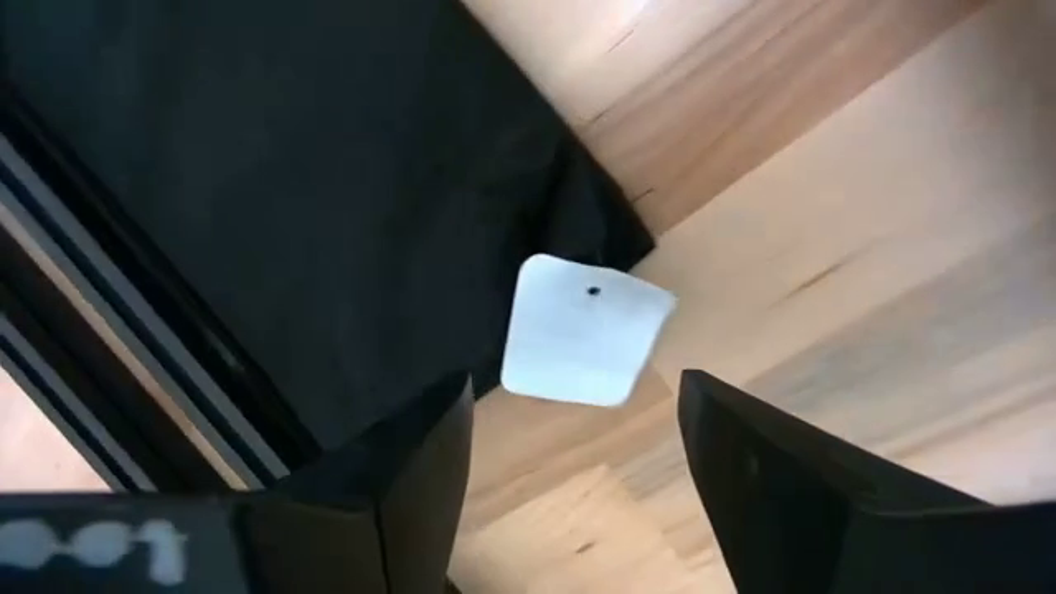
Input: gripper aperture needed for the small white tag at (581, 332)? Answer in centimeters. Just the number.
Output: 3.7
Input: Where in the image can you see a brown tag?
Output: No brown tag in view.
